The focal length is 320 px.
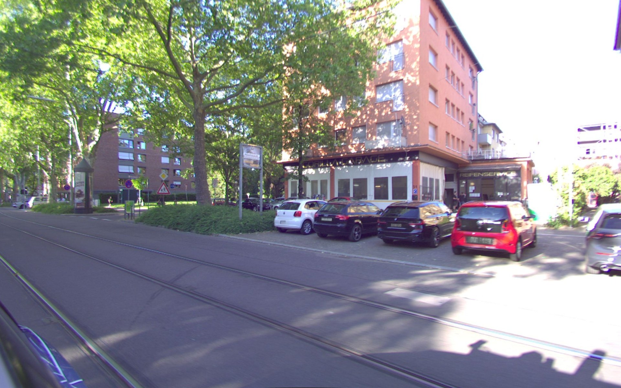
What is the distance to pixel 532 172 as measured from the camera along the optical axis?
1296 inches

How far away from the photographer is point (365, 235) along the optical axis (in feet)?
42.6

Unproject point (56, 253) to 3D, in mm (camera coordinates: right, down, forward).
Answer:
(-6571, 1545, 8521)

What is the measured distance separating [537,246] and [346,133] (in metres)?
18.5

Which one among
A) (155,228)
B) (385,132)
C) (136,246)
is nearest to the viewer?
(136,246)

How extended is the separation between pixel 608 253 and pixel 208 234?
12860 mm

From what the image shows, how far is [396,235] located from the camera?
10142 millimetres

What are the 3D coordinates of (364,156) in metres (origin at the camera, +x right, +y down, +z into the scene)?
(4.53, -2.80, 25.11)

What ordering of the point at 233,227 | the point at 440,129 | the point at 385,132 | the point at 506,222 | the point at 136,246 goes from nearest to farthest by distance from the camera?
1. the point at 506,222
2. the point at 136,246
3. the point at 233,227
4. the point at 385,132
5. the point at 440,129

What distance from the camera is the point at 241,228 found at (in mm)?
14002

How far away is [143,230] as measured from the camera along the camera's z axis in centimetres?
1545

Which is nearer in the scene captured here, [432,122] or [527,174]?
[432,122]

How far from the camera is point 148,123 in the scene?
33.7 metres

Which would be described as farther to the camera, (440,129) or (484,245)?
(440,129)

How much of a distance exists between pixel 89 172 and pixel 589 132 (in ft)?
197

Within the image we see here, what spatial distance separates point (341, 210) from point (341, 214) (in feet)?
0.54

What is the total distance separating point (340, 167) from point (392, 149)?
546cm

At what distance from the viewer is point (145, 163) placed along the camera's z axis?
3129 inches

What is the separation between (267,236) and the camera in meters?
12.9

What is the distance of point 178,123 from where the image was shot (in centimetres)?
3051

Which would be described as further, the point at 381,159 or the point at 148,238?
the point at 381,159

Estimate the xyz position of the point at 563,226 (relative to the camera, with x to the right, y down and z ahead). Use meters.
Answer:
(11.71, 1.48, 14.65)

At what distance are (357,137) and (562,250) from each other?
17.8 metres
